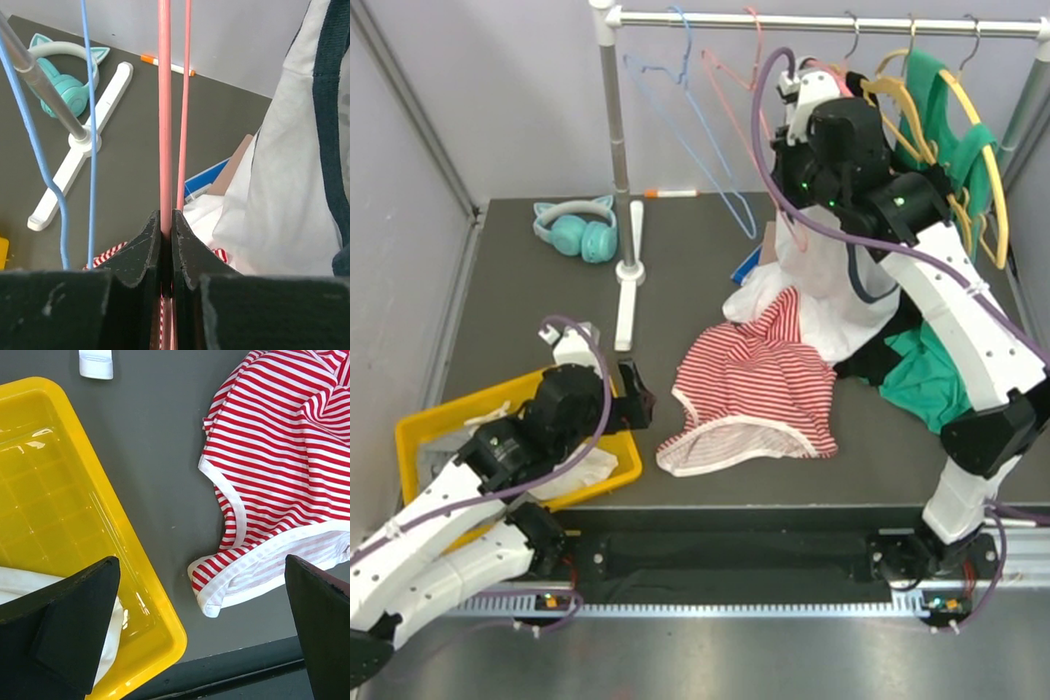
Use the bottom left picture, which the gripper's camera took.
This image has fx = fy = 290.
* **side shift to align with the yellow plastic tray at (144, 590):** 4.8 cm left
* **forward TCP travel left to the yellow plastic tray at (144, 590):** 3.2 cm
